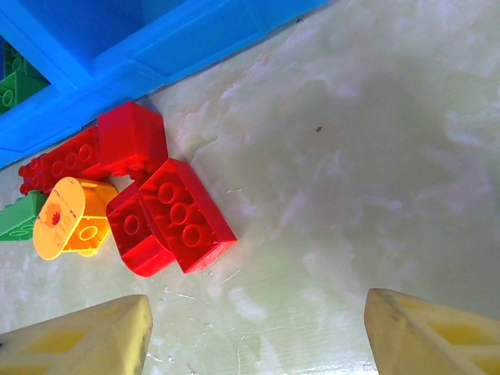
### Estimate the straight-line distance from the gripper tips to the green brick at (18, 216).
23.1 centimetres

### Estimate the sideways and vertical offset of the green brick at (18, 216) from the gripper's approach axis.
18.3 centimetres to the left, 4.6 centimetres down

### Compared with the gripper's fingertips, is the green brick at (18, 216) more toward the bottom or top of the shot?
top

